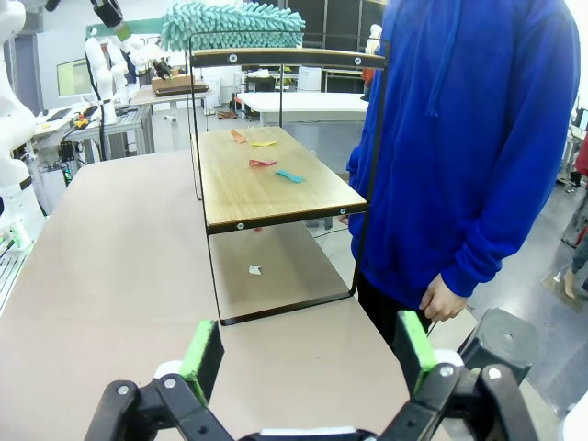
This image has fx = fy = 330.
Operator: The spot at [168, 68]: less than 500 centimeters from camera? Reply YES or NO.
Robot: YES.
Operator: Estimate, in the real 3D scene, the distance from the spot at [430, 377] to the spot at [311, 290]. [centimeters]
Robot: They're about 42.5 centimeters apart.
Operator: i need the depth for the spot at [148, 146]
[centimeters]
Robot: Estimated at 249.1 centimeters.
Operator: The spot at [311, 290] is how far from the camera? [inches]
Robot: About 20.2 inches.
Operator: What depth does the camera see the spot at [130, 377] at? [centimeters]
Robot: The depth is 35.2 centimeters.
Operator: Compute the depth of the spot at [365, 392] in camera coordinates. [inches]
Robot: About 13.9 inches.
